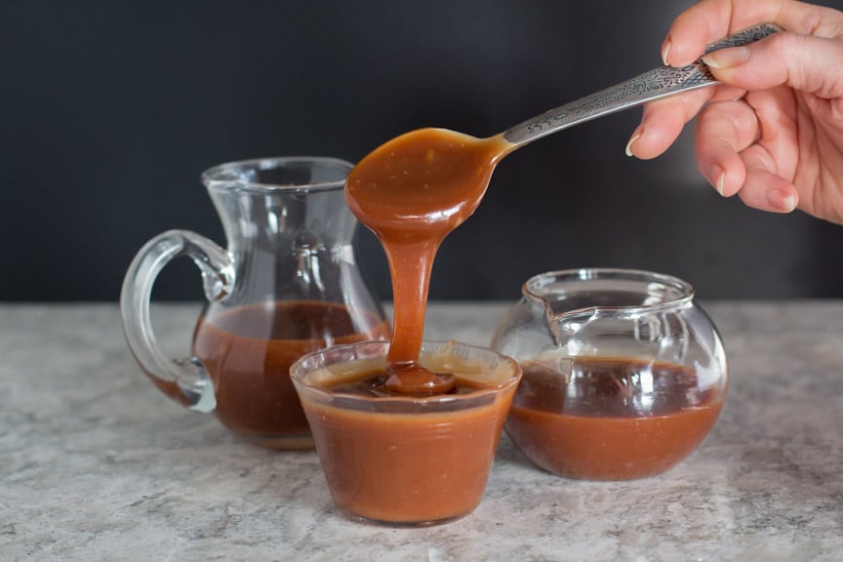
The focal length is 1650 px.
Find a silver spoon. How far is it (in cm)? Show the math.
Pixel: (631, 92)
Opposite edges: (506, 140), (780, 29)
Size in pixels = √((780 − 506)² + (140 − 29)²) = 296 px
Real size ≈ 10.3 cm
Distance from the camera = focal length × real size ÷ size in pixels = 1650 × 10.3 ÷ 296 = 57.4 cm
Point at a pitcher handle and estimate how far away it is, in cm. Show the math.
Pixel: (140, 320)
Opposite edges: (173, 398), (175, 230)
Size in pixels = √((175 − 173)² + (398 − 230)²) = 168 px
Real size ≈ 6.1 cm
Distance from the camera = focal length × real size ÷ size in pixels = 1650 × 6.1 ÷ 168 = 59.9 cm
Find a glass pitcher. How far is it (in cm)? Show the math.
Pixel: (259, 296)
Opposite edges: (214, 413), (311, 157)
Size in pixels = √((311 − 214)² + (413 − 157)²) = 274 px
Real size ≈ 9.9 cm
Distance from the camera = focal length × real size ÷ size in pixels = 1650 × 9.9 ÷ 274 = 59.6 cm
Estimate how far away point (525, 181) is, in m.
0.828
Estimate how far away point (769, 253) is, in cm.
84.6
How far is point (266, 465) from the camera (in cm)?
59.7
